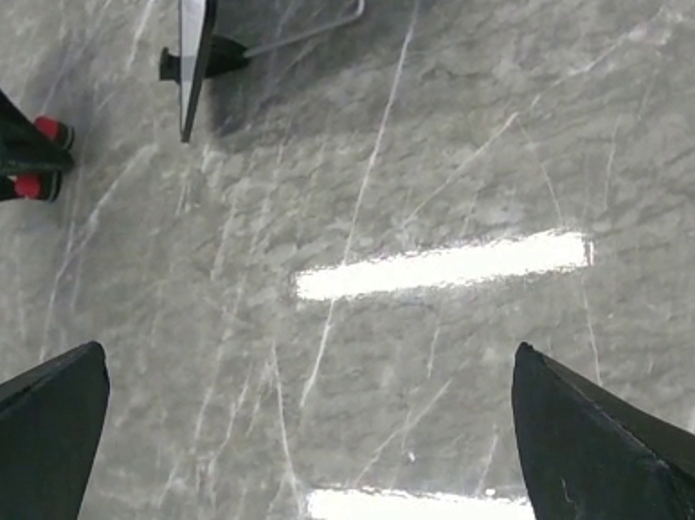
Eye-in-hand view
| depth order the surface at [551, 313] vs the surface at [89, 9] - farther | The surface at [89, 9] |
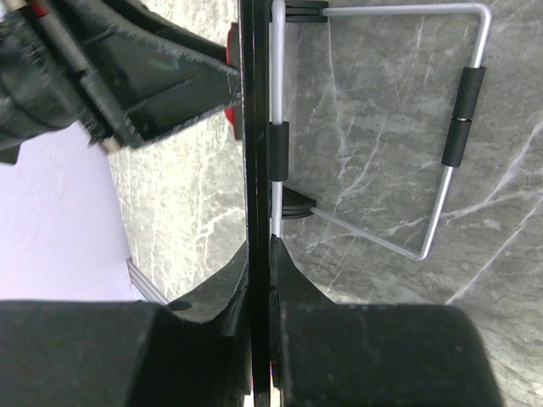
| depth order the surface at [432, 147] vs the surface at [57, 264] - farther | The surface at [57, 264] |
